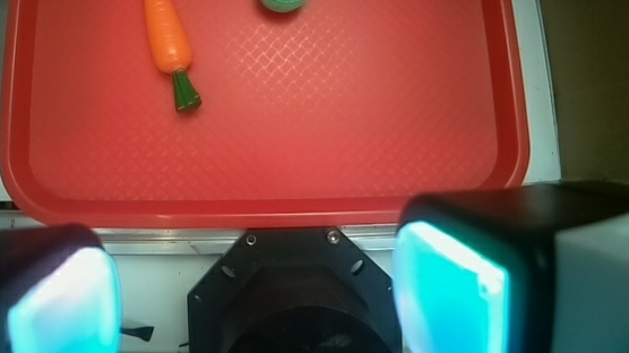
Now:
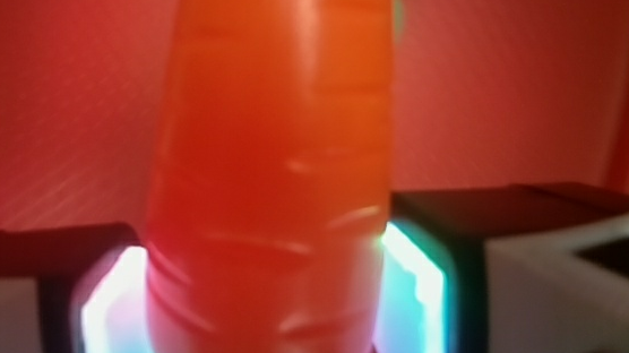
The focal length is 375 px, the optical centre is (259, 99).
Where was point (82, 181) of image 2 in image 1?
[138, 130]
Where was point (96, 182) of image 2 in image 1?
[148, 128]
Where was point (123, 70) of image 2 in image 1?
[155, 51]
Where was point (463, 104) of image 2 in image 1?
[371, 25]
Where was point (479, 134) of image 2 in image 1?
[388, 40]
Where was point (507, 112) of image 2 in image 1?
[402, 23]
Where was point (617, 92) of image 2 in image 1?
out of view
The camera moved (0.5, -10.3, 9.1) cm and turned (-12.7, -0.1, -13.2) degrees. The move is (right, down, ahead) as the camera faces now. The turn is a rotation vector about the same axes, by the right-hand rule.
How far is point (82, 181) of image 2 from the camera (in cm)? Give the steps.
In image 1: (138, 130)
Lens distortion: small
With the camera's turn undone = (138, 130) rotated by (12.7, 0.1, 13.2) degrees = (143, 18)
Shift in y = 18 - 181 = -163 px
Pixels from centre = 18 - 99 = -81 px
Depth = (focal length * move down - pixels from centre * move ahead) / shift = (375 * (-10.3) - (-81) * 9.1) / (-163) = (-3862.5 - (-737.1)) / (-163) = -3125.4 / (-163) = 19.2 cm
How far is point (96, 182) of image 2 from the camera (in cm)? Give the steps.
In image 1: (148, 128)
Lens distortion: small
With the camera's turn undone = (148, 128) rotated by (12.7, 0.1, 13.2) degrees = (153, 19)
Shift in y = 19 - 182 = -163 px
Pixels from centre = 19 - 99 = -80 px
Depth = (focal length * move down - pixels from centre * move ahead) / shift = (375 * (-10.3) - (-80) * 9.1) / (-163) = (-3862.5 - (-728)) / (-163) = -3134.5 / (-163) = 19.2 cm
